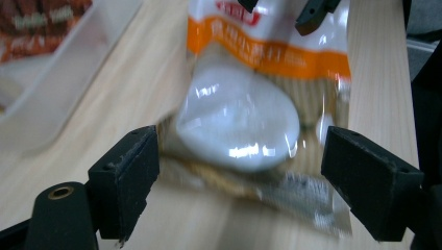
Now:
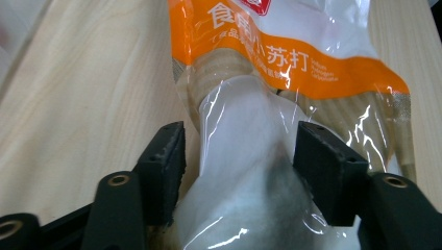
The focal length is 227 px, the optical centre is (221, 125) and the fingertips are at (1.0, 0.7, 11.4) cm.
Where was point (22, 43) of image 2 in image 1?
[113, 44]
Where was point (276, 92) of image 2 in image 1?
[253, 71]
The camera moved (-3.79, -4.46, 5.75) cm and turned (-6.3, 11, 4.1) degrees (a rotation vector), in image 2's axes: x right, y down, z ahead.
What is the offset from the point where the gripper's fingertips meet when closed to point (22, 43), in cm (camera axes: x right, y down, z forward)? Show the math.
Same point in image 1: (113, 44)
Lens distortion: small
Corrected for the turn = (113, 44) rotated by (6.3, -11, -4.1) degrees = (38, 13)
Disparity in y = 13 − 43 = -30 px
Pixels from centre = 13 − 125 = -112 px
Depth = (focal length × move down − pixels from centre × move ahead) ÷ disparity = (227 × (-4.46) − (-112) × 5.75) ÷ (-30) = (-1012.42 − (-644)) ÷ (-30) = -368.42 ÷ (-30) = 12.3 cm
Right of the camera = (x − centre x) × depth ÷ focal length = (22 − 221) × 12.3 ÷ 227 = -10.8 cm
Down from the camera = (y − centre y) × depth ÷ focal length = (43 − 125) × 12.3 ÷ 227 = -4.4 cm
From the fingertips = (right, down, depth) − fingertips = (-10.8, -4.4, 12.3) − (1.0, 0.7, 11.4) = (-11.8, -5.1, 0.9) cm
Between the fingers? no
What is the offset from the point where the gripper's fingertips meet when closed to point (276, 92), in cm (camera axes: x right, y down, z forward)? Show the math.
Same point in image 1: (253, 71)
Lens distortion: small
Corrected for the turn = (253, 71) rotated by (6.3, -11, -4.1) degrees = (205, 44)
Disparity in x = 205 − 276 = -71 px
Pixels from centre = 205 − 221 = -16 px
Depth = (focal length × move right − pixels from centre × move ahead) ÷ disparity = (227 × (-3.79) − (-16) × 5.75) ÷ (-71) = (-860.33 − (-92)) ÷ (-71) = -768.33 ÷ (-71) = 10.8 cm
Right of the camera = (x − centre x) × depth ÷ focal length = (276 − 221) × 10.8 ÷ 227 = 2.6 cm
Down from the camera = (y − centre y) × depth ÷ focal length = (92 − 125) × 10.8 ÷ 227 = -1.6 cm
From the fingertips = (right, down, depth) − fingertips = (2.6, -1.6, 10.8) − (1.0, 0.7, 11.4) = (1.6, -2.3, -0.6) cm
Between the fingers? no
